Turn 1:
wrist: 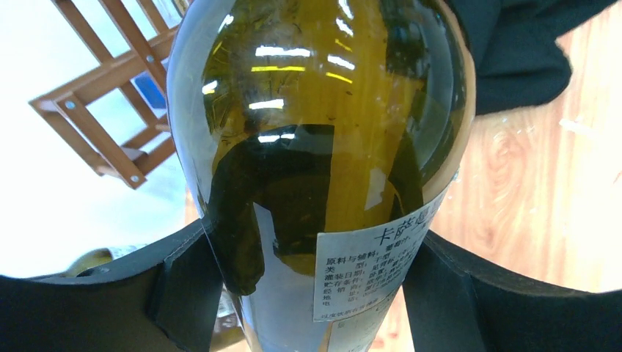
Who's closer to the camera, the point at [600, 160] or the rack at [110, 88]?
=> The point at [600, 160].
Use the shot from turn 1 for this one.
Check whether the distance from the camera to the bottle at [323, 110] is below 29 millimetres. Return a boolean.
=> False
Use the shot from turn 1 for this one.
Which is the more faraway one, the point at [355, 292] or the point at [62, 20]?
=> The point at [62, 20].
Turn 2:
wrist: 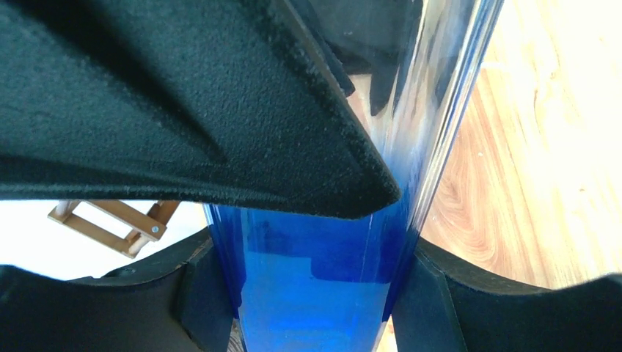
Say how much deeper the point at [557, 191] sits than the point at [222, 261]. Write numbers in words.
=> One hundred forty-three millimetres.
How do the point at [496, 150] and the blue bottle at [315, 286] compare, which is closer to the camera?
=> The blue bottle at [315, 286].
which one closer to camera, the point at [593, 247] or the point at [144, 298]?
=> The point at [144, 298].
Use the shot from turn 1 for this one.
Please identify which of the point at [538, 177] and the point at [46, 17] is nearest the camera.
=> The point at [538, 177].
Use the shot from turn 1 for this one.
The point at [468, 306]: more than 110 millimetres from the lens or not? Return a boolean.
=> False
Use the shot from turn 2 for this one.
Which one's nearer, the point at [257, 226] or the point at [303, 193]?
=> The point at [303, 193].
